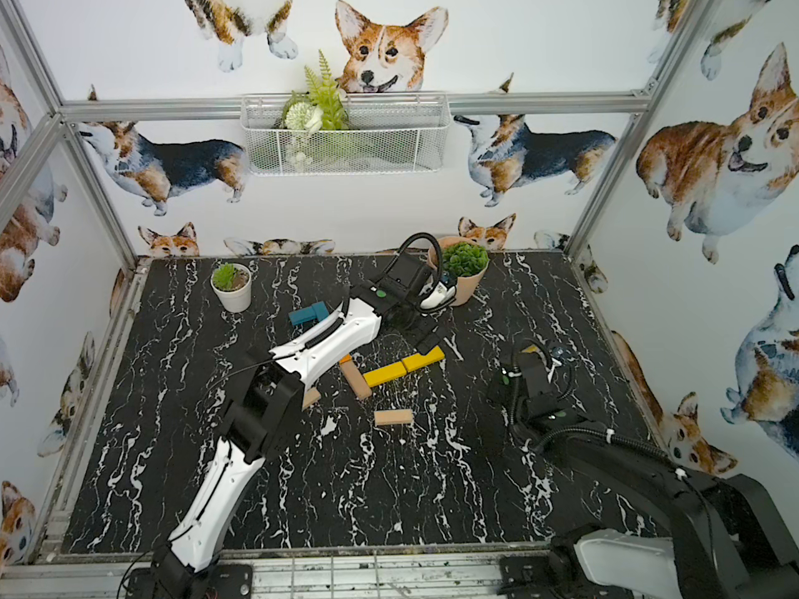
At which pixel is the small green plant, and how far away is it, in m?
(224, 274), 1.053 m
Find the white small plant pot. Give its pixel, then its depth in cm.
(232, 284), 106.7 cm
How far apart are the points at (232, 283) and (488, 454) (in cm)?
65.0
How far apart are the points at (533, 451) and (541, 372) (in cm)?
11.5
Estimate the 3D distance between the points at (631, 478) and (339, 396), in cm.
56.4
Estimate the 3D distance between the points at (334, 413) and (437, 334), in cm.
26.9
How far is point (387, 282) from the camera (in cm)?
76.9
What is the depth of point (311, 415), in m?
0.954
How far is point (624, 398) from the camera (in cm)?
97.7
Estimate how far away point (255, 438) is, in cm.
59.0
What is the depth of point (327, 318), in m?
0.670
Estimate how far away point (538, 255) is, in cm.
125.2
